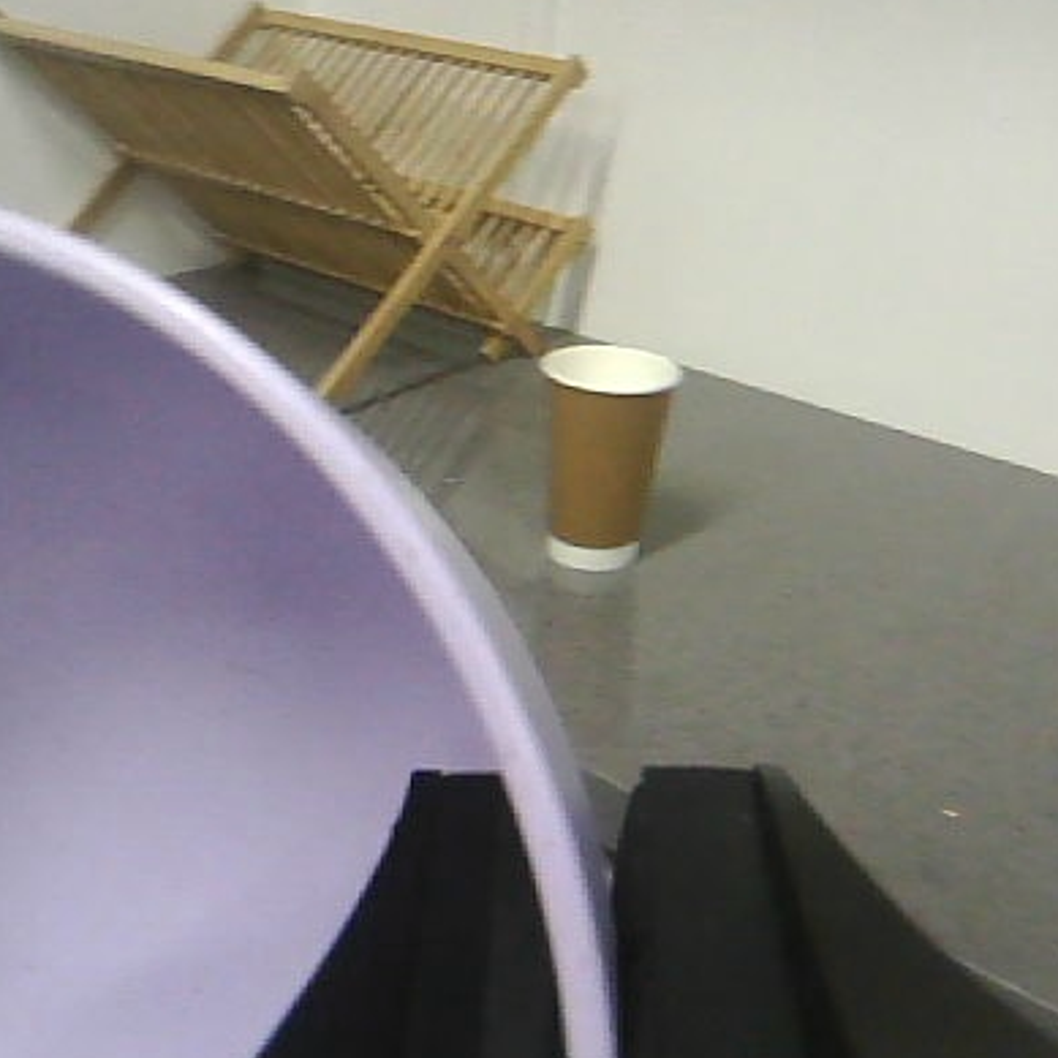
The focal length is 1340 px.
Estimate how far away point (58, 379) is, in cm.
13.8
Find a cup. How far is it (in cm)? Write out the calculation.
Location: (610, 390)
Opposite edges: (610, 346), (610, 569)
Size in the image = 569 - 346 = 223 px
Real size ≈ 15.1 cm
Distance = focal length × real size / size in the image = 1340 × 15.1 / 223 = 90.7 cm
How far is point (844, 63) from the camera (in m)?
1.14
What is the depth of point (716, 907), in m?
0.10
